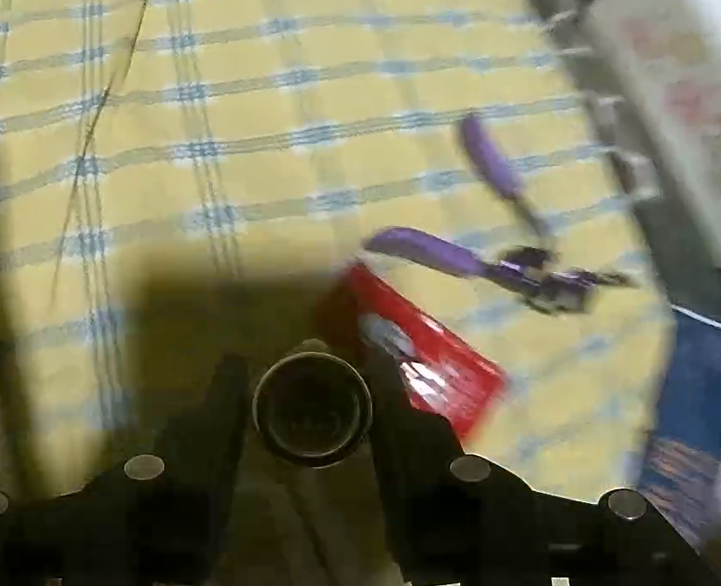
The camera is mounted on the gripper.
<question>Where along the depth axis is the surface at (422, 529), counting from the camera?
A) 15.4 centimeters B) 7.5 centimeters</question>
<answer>B</answer>
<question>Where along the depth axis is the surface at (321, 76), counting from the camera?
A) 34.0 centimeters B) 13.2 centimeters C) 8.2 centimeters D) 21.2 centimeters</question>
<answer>D</answer>
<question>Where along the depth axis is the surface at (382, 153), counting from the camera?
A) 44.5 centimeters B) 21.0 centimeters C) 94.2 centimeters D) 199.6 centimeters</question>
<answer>B</answer>
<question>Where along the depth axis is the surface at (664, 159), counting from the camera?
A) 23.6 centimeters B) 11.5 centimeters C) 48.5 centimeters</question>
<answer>A</answer>
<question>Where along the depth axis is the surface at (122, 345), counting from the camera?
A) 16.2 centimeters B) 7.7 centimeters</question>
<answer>A</answer>
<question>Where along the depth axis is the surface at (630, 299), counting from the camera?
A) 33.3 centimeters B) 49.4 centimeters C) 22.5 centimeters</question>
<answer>C</answer>
